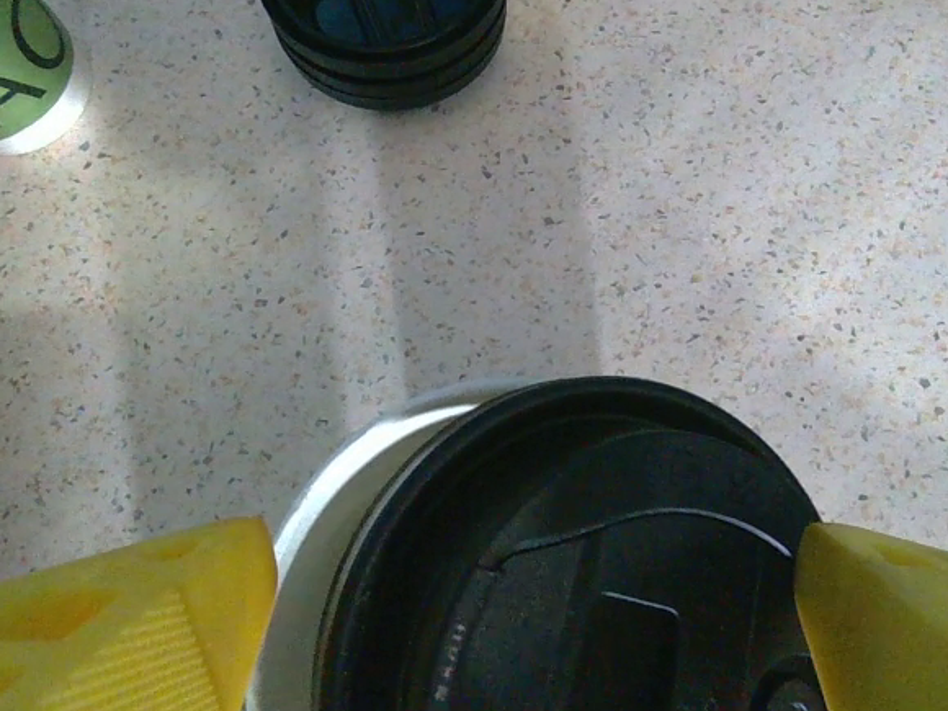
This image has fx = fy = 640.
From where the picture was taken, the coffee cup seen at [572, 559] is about 9.2 centimetres away.
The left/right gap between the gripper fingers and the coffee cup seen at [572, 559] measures 0.6 centimetres right.
